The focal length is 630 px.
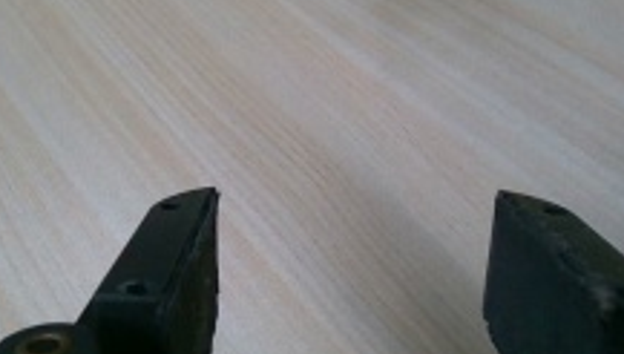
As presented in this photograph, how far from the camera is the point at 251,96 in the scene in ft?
0.57

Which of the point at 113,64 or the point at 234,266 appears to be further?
the point at 113,64

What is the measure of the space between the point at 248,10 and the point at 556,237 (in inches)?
4.99

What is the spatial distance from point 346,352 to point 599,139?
7.7 centimetres

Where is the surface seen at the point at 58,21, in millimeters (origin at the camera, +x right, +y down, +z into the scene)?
(-83, -51, 203)

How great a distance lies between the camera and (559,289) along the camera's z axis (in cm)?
7.9

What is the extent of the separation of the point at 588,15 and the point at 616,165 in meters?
0.04

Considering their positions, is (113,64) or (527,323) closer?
(527,323)

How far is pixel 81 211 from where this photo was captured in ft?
0.58

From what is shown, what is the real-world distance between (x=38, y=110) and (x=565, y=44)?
15.3cm

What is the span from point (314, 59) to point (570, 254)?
0.356 ft

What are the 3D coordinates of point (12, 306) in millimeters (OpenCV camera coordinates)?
(-85, 37, 174)

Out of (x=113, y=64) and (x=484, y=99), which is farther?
(x=113, y=64)

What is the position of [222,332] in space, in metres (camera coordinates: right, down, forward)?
(-0.022, 0.039, 0.155)

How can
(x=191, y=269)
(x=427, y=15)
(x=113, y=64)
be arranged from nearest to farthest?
(x=191, y=269) → (x=427, y=15) → (x=113, y=64)

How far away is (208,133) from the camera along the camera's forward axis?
17.5 centimetres

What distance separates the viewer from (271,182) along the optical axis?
165mm

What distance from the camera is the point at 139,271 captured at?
0.252 ft

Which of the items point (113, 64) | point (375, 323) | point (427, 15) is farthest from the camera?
point (113, 64)

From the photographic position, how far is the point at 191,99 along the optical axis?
0.591 feet

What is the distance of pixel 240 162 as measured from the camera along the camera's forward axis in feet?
0.56

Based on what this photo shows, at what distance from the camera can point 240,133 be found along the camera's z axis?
0.565ft

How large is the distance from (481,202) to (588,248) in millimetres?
70
